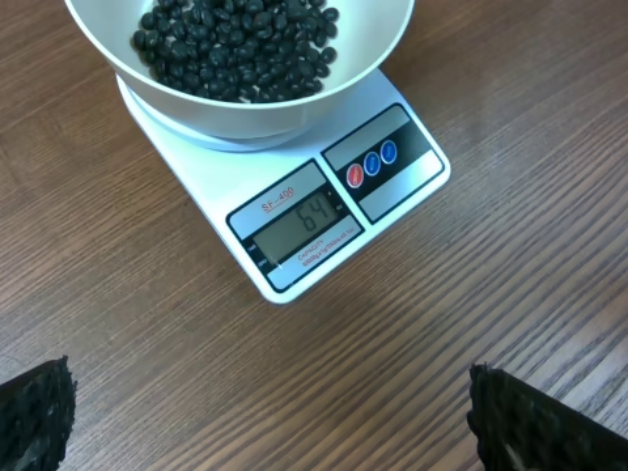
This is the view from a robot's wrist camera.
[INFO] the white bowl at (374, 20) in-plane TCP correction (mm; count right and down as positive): [51, -77]
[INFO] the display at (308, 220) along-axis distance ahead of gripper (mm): 164
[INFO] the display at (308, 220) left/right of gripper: right
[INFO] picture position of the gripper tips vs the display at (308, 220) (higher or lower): lower
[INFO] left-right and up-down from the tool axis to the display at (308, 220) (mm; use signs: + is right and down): [16, 32]
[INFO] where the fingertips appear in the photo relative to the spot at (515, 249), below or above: below
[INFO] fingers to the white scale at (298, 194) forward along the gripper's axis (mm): 172
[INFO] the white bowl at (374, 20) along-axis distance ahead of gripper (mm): 187
